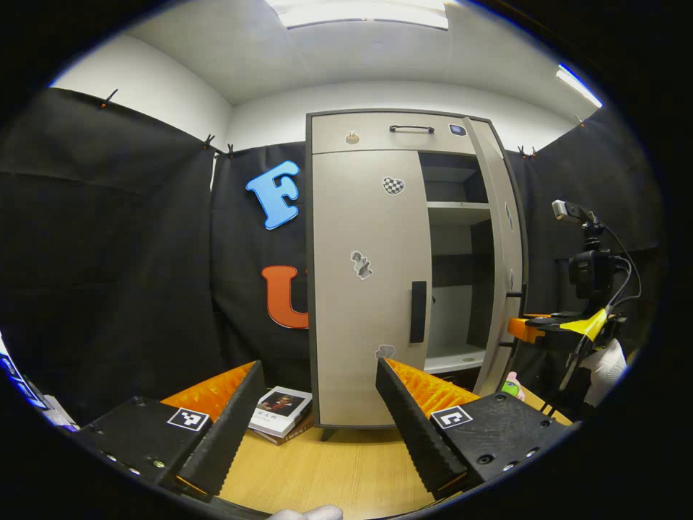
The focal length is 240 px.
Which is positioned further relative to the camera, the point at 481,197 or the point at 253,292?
the point at 253,292

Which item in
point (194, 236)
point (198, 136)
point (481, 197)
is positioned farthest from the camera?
point (198, 136)

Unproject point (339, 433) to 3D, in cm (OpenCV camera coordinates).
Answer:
(-0.3, 63.1, 54.4)

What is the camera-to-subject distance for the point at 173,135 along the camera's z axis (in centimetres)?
61.6

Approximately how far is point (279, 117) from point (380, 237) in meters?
1.52

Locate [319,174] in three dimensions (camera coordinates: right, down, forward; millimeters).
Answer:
(-58, -220, 488)

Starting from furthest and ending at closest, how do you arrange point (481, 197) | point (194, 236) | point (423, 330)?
point (194, 236), point (481, 197), point (423, 330)

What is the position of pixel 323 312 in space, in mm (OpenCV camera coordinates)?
(-49, 128, 483)

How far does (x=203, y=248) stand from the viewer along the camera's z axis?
829mm

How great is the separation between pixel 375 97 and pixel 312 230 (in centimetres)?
155.5

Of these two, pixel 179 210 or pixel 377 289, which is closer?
pixel 377 289

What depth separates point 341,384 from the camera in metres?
0.48

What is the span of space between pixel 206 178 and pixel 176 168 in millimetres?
180

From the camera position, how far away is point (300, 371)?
91.5 cm

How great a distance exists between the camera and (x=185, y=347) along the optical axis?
0.67 meters

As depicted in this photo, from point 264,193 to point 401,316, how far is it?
0.83 m

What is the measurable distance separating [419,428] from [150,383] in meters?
0.91

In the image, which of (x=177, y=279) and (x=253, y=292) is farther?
(x=253, y=292)

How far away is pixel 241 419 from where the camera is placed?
0.08 metres

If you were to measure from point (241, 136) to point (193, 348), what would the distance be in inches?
62.54

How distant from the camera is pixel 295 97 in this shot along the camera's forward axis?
1341 millimetres

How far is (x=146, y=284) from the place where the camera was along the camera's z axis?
55.5 cm

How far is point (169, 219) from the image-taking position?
2.171ft
